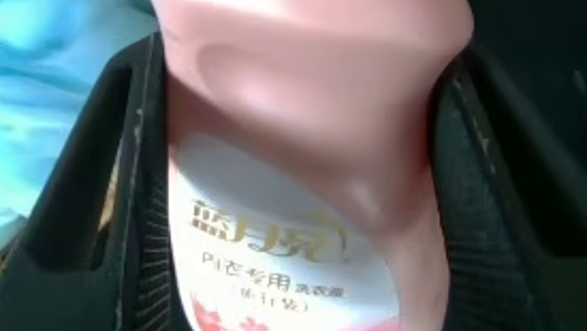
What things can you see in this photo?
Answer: A pink bottle, black gripper fingers, light blue material
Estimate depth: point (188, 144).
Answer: 11.2 centimeters
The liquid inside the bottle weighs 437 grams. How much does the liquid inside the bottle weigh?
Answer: The liquid inside the bottle weighs 437 grams.
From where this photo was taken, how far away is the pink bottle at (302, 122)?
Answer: 10.4 centimeters
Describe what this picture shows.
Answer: A pink bottle with a white label, Chinese writing and pink flowers sits between two black gripper fingers, with something light blue at the left and a dark background.
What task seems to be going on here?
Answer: Gripping a bottle
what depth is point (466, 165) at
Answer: 9.8 centimeters
